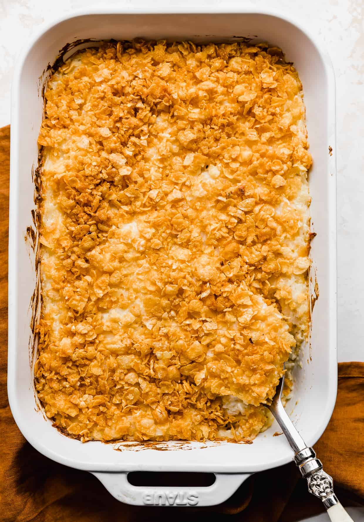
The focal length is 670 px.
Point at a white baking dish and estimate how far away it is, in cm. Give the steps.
Location: (322, 252)
Edges: (176, 11), (176, 501)
Span in the image = 501 - 11 = 490 px
Actual span ≈ 37.8 cm
Depth = focal length * actual span / span in the image = 670 * 37.8 / 490 = 51.7 cm
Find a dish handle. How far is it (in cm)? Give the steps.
Location: (173, 491)
Edges: (107, 490), (234, 491)
Span in the image = sqrt((234 - 107)^2 + (491 - 490)^2) = 127 px
Actual span ≈ 9.3 cm
Depth = focal length * actual span / span in the image = 670 * 9.3 / 127 = 49.1 cm
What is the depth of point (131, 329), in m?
0.521
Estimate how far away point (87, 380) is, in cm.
52.4
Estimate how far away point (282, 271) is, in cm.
52.7
